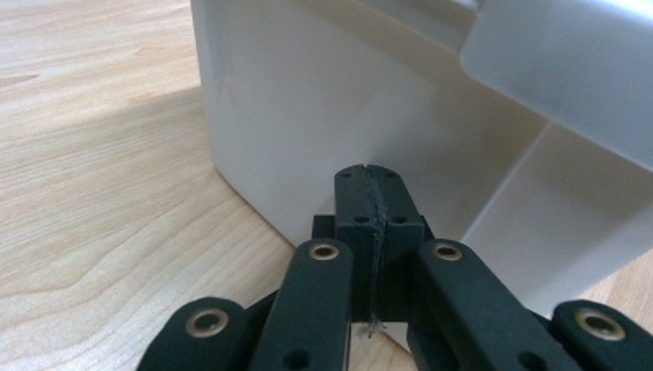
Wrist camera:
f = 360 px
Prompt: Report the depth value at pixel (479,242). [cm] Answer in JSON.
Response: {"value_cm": 9.1}

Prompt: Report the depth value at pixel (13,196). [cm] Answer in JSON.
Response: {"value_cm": 16.6}

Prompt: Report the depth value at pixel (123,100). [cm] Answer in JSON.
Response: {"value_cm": 22.8}

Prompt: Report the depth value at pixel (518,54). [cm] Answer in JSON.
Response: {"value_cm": 6.2}

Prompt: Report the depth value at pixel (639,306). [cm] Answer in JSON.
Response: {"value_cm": 18.2}

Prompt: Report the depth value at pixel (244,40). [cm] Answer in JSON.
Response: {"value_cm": 12.2}

